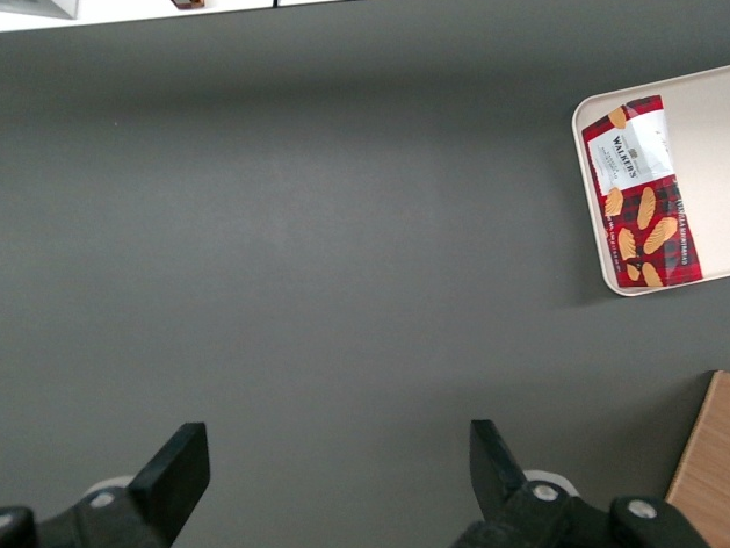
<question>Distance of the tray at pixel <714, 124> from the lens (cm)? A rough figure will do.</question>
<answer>Approximately 59 centimetres.</answer>
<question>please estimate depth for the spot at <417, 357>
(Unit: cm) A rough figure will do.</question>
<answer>Approximately 61 centimetres.</answer>
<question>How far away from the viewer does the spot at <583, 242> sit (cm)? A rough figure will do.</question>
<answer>Approximately 60 centimetres.</answer>
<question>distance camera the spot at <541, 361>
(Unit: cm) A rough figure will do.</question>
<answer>Approximately 60 centimetres.</answer>
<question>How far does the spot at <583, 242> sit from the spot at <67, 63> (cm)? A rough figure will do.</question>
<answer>Approximately 75 centimetres.</answer>
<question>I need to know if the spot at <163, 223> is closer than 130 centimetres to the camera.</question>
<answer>Yes.</answer>
